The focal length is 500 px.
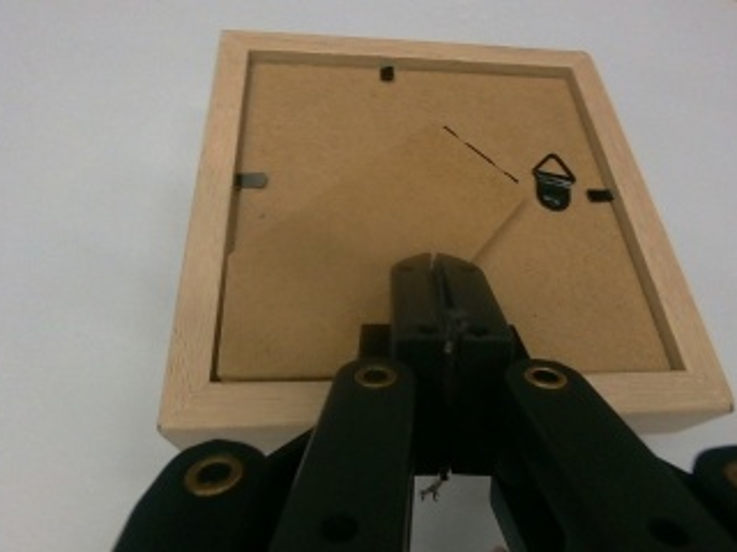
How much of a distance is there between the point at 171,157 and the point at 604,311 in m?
0.139

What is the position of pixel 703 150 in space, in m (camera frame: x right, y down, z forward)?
(0.132, -0.049, 0.192)

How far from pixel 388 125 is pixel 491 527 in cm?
11.6

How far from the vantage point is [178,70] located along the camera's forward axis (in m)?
0.186

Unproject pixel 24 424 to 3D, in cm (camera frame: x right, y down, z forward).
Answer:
(-8.2, 3.5, 12.1)

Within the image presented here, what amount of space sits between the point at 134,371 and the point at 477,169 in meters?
0.106

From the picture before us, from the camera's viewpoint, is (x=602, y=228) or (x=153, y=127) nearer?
(x=602, y=228)

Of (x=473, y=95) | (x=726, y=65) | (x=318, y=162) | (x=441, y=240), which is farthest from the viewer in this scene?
(x=726, y=65)

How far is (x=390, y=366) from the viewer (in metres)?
0.073

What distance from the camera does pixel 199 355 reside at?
97mm

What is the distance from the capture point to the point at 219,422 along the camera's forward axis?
0.091m

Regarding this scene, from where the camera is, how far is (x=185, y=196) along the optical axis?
15.8cm

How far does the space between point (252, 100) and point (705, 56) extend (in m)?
0.207

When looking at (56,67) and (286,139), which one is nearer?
(286,139)

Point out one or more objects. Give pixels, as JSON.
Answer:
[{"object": "black triangular hanger", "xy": [553, 180]}]

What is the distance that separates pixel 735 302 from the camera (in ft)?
0.516

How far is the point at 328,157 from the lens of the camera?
14.7 cm

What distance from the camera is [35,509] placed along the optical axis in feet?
0.367
